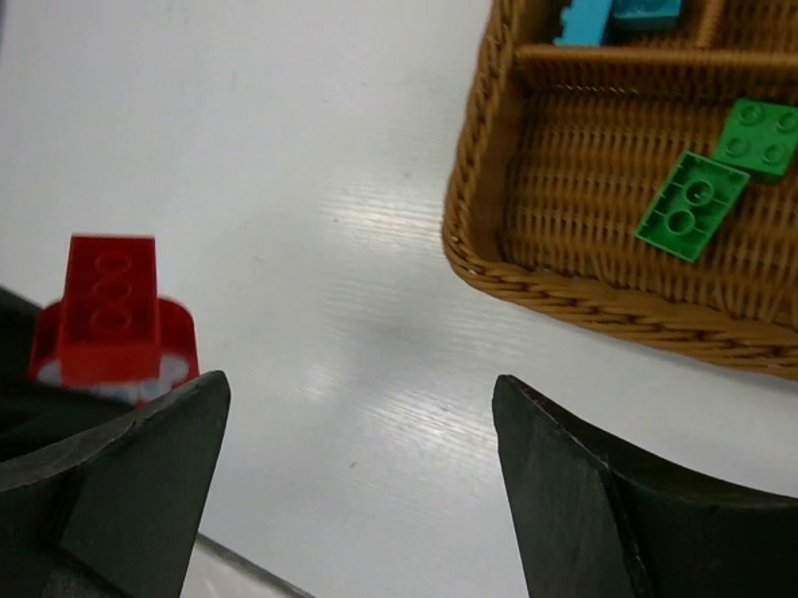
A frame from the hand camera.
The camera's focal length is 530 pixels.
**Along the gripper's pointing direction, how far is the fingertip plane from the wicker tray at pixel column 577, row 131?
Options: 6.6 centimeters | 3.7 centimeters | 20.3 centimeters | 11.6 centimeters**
20.3 centimeters

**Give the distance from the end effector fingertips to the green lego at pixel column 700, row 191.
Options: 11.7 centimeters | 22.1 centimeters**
22.1 centimeters

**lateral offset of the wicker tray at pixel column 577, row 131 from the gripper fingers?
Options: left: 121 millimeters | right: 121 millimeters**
right: 121 millimeters

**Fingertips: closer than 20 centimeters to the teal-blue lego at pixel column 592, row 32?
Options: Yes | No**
No

